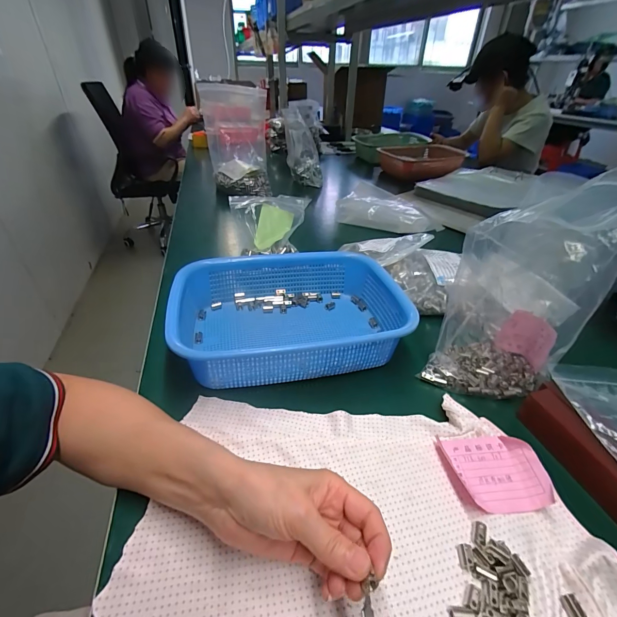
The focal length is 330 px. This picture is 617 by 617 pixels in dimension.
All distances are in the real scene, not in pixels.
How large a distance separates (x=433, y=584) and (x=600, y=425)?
0.674 ft

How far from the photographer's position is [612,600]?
0.757 feet

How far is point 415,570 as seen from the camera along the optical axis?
245 millimetres

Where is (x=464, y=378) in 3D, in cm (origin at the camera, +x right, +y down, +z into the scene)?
(18.3, 8.2, 38.6)

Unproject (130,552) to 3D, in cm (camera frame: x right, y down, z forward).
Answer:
(-13.2, 18.0, 24.3)

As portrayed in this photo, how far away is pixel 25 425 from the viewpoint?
0.247m

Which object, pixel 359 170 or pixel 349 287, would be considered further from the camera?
pixel 359 170

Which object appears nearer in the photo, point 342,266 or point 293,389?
point 293,389

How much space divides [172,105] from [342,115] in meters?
1.208

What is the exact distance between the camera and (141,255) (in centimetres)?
242.3

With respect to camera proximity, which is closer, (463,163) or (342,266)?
(342,266)

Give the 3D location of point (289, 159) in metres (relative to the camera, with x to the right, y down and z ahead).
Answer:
(-0.061, -0.489, 1.078)

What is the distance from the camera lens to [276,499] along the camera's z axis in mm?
207

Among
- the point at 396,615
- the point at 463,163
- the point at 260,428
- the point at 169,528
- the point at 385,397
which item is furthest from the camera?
the point at 463,163

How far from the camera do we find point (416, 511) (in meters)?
0.279

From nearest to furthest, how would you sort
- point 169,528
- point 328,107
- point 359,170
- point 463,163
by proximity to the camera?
point 169,528
point 463,163
point 359,170
point 328,107

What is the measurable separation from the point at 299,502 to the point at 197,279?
336mm

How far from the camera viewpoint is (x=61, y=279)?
2.070m

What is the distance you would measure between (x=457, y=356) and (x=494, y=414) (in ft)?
0.251

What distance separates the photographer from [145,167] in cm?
208.4

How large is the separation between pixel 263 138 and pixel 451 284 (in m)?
1.442

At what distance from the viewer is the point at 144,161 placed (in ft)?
6.773

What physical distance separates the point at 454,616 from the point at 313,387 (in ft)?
0.712
